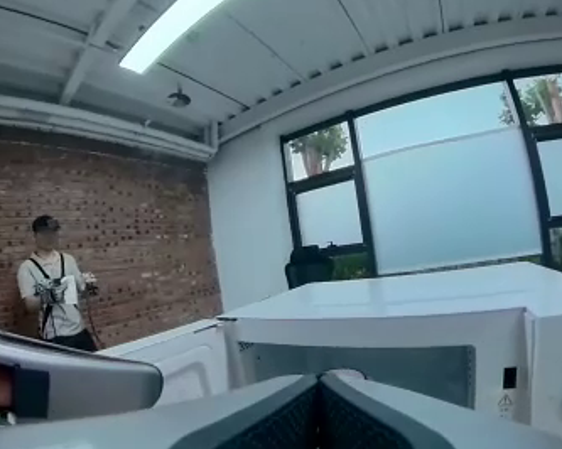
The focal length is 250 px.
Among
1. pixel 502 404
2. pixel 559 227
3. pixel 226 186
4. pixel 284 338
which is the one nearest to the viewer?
pixel 502 404

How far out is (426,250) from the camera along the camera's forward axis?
7.286 feet

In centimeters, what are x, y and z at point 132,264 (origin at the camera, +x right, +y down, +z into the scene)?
(-164.9, 40.0, 267.2)

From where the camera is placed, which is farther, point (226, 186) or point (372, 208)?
point (226, 186)

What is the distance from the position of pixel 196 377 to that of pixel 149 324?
9.592ft

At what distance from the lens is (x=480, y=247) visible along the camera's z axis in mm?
1914

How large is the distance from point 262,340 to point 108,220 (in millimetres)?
2904

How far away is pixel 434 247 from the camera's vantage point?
217.2 centimetres

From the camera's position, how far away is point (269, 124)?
3168 mm

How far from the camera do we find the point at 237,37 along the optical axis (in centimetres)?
199.1

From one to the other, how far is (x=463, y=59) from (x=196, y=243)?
12.110 feet

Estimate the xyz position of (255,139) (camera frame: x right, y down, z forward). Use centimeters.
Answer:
(-33.7, -109.6, 328.1)

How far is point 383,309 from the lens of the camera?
0.758 feet

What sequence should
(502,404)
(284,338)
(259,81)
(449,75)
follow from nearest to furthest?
(502,404)
(284,338)
(449,75)
(259,81)

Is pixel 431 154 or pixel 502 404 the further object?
pixel 431 154

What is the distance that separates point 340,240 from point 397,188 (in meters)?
0.854

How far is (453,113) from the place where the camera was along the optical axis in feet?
6.932

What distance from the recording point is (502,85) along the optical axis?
5.938 feet

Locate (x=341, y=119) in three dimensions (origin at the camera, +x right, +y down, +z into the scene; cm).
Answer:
(66.7, -122.8, 281.2)

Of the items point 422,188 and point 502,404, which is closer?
point 502,404

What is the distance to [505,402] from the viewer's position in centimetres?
14.0

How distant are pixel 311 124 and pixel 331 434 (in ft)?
10.528

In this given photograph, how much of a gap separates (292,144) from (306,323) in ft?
10.396
